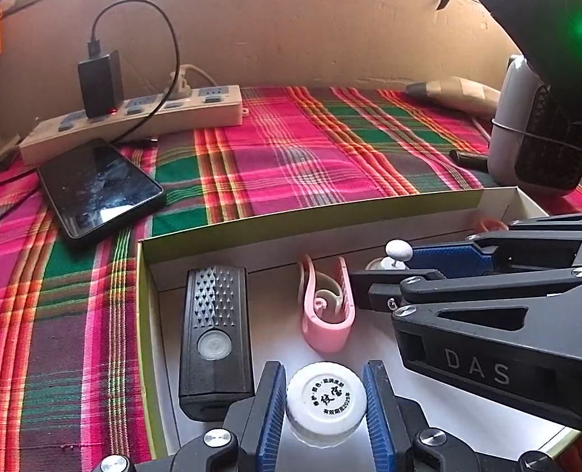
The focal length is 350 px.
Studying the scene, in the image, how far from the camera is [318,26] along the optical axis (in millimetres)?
451

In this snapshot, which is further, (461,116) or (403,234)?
(461,116)

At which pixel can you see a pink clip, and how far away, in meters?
(326, 304), 0.150 meters

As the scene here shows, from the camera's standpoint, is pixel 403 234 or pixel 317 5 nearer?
pixel 403 234

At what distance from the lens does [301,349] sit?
14.6 cm

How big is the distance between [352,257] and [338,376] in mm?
92

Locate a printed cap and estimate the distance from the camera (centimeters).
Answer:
(324, 401), 10.2 centimeters

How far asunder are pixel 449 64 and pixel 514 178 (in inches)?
14.60

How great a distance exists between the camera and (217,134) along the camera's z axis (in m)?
0.322

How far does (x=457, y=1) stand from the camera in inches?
17.54

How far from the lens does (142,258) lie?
14.6cm

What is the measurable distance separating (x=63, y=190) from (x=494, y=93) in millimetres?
528

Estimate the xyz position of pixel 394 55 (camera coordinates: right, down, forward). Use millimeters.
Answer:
(159, -304, 500)

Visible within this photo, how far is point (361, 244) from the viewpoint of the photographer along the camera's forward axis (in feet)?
0.636

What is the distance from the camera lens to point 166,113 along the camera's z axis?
31.9 centimetres

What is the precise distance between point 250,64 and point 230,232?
39.7 centimetres

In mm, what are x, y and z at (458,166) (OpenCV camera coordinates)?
(162, -73, 310)

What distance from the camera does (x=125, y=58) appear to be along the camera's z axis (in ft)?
1.337

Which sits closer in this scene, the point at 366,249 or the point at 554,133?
the point at 366,249
